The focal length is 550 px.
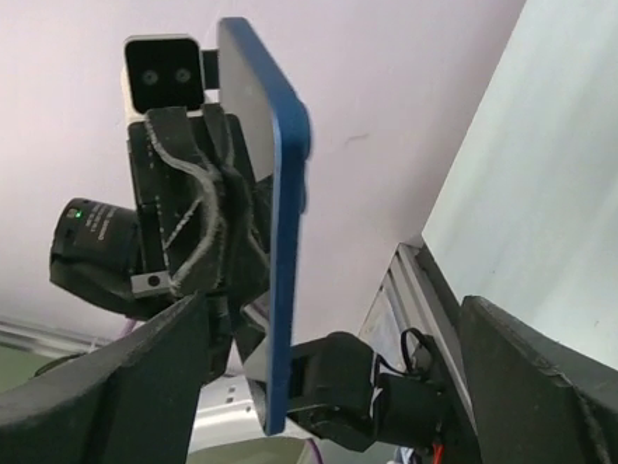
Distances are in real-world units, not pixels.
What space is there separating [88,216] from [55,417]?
28.9cm

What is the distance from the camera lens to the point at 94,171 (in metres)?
0.722

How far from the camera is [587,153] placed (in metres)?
0.417

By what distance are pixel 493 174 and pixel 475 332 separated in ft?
1.544

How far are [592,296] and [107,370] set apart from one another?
0.355 meters

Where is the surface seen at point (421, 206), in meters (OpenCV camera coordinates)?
(0.156, -0.035, 0.754)

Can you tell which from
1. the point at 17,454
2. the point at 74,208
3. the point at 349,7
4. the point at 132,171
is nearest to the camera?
the point at 17,454

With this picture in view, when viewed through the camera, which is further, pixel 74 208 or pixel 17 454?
pixel 74 208

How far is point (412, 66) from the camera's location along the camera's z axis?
677mm

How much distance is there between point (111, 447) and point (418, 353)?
20.93 inches

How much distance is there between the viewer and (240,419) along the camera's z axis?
0.494 meters

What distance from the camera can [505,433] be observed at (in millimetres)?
104

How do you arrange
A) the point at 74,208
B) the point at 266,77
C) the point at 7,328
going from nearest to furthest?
the point at 266,77
the point at 74,208
the point at 7,328

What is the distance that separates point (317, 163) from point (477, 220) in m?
0.240

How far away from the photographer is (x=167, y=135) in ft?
0.904

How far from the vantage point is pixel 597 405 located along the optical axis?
73 millimetres

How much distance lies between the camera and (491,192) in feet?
1.825

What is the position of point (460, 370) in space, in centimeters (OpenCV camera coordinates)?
(14.4, 13.2, 50.9)

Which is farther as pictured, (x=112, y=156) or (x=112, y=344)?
(x=112, y=156)

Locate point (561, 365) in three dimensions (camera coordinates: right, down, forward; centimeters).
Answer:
(4.4, 2.3, 9.2)

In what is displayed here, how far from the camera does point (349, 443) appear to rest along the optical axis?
46.6 cm

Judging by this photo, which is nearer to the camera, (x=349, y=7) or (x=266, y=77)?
(x=266, y=77)

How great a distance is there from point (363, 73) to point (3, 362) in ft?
2.181
